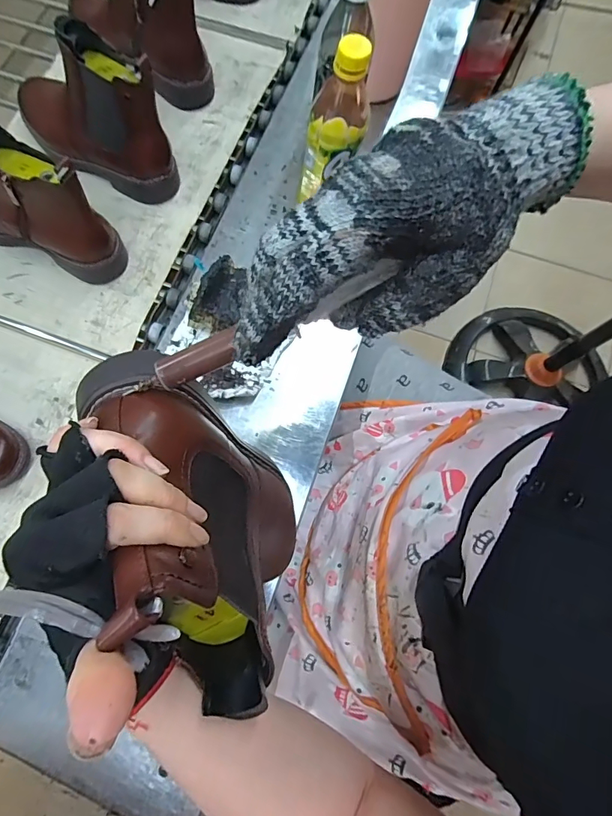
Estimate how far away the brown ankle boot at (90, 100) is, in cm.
56.6
